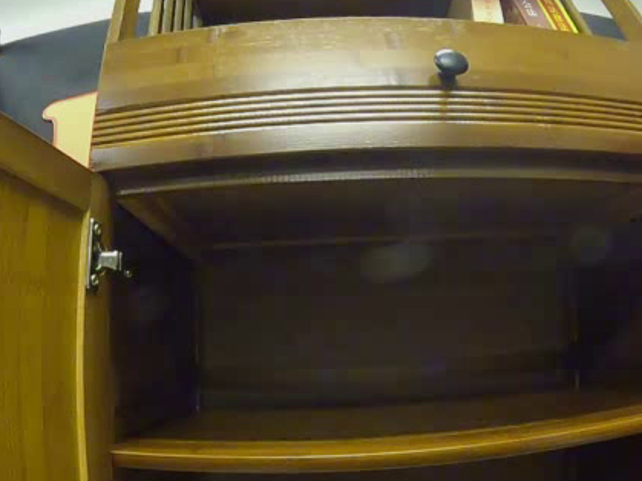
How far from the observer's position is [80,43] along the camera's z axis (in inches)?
40.83

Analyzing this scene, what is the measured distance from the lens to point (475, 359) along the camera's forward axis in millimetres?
662

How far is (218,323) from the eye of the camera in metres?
0.649

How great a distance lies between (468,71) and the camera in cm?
39.8

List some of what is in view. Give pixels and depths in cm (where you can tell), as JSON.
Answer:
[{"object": "brown wooden shoe cabinet", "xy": [399, 123], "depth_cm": 37.6}, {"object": "bare inner shelf", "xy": [408, 429]}, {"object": "dark knob", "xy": [448, 62], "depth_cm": 37.9}]

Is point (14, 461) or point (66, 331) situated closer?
point (14, 461)

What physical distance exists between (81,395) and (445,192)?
0.349 metres

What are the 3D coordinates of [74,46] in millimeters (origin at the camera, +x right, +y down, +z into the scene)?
(-588, -577, 1036)

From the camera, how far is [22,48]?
1.054 meters

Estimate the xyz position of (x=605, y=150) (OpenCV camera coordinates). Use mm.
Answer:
(252, -94, 373)

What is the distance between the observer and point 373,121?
37.6cm

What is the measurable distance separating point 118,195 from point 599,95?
1.462 feet

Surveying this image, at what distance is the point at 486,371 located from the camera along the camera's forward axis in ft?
2.165

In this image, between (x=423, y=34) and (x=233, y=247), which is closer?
(x=423, y=34)

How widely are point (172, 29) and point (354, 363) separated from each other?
62.4 centimetres

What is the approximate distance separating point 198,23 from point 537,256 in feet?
2.539

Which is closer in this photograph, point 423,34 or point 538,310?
point 423,34

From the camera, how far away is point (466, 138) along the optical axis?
373mm
